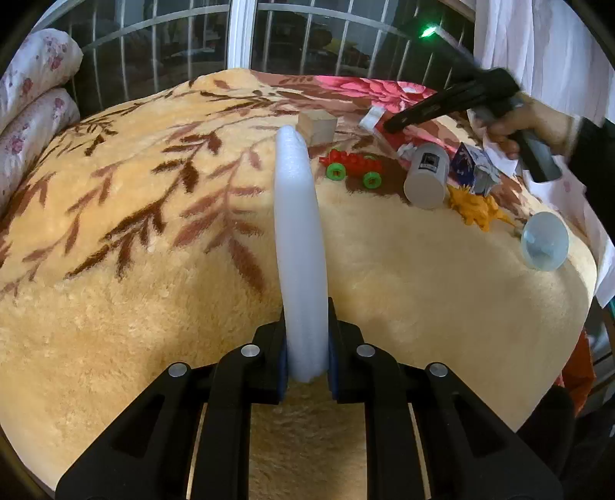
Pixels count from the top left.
For someone standing behind the camera and facing the same way, is the orange dinosaur to their right or left of the long white foam strip?
Right.
For someone behind the camera facing the same way, is the blue carton near 474,169 on their left-hand side?
No.
Scanning the photo from top to bottom, which of the wrapper or the orange dinosaur would you reach last?
The orange dinosaur.
A hand reaching in from which edge of the photo is more likely to knock the orange dinosaur, left or right?
Right.
With depth measured from the camera, does `depth(the orange dinosaur) < depth(the long white foam strip)` hold?
No.
